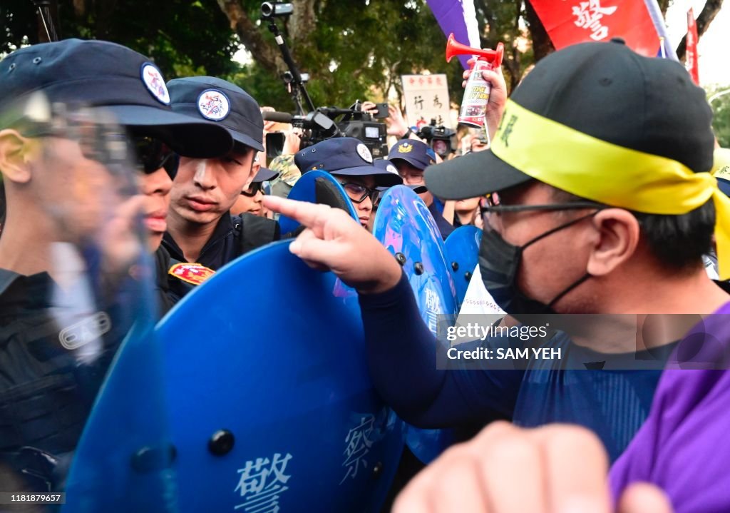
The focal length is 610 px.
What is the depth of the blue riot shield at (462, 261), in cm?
282.2
